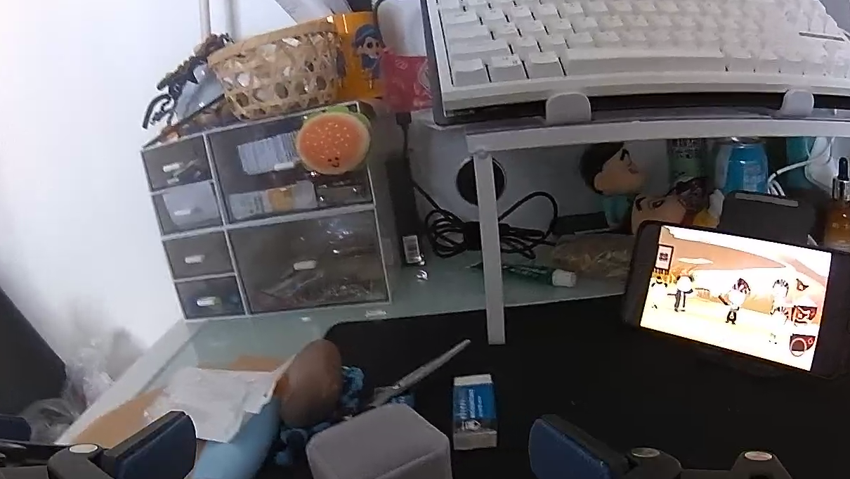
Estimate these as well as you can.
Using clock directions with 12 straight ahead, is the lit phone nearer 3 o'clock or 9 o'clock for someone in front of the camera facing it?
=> 9 o'clock
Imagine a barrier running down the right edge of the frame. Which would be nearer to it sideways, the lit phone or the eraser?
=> the lit phone
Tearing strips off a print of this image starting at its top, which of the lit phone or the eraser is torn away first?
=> the lit phone
